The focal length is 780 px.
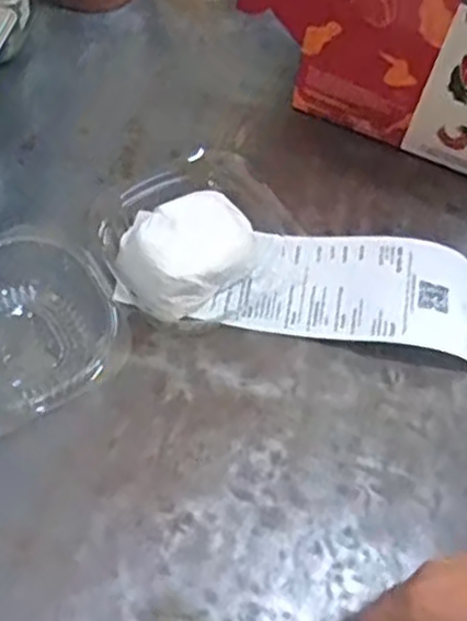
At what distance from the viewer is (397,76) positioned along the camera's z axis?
0.551 metres

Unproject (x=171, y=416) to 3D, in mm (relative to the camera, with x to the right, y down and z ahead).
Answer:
(-39, 67, 489)

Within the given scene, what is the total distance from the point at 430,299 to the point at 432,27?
16.9 centimetres

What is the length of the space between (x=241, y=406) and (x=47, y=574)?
15.6 centimetres

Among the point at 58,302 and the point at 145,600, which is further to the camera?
the point at 58,302

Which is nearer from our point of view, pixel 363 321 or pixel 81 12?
pixel 363 321

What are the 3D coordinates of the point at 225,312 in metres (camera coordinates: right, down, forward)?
(-0.006, 0.002, 0.527)

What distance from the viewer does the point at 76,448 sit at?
47.1 cm

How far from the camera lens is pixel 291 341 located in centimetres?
52.5

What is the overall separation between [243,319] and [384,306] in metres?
0.091

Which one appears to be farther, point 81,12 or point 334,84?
point 81,12

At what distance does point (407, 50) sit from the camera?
53.0cm

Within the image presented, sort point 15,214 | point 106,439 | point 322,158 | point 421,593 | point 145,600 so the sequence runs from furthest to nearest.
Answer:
point 322,158
point 15,214
point 106,439
point 145,600
point 421,593

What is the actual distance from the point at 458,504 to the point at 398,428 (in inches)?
2.19

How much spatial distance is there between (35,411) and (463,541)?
0.875ft

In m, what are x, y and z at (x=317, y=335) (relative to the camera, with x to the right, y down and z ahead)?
(0.054, 0.017, 0.523)

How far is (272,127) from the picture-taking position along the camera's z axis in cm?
61.0

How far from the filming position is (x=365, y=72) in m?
0.557

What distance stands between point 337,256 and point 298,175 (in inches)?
3.25

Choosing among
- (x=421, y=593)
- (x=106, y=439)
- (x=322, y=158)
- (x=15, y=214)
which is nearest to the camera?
(x=421, y=593)

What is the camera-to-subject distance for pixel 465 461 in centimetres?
49.4

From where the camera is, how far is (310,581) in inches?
17.72

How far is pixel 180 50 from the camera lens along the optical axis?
651mm
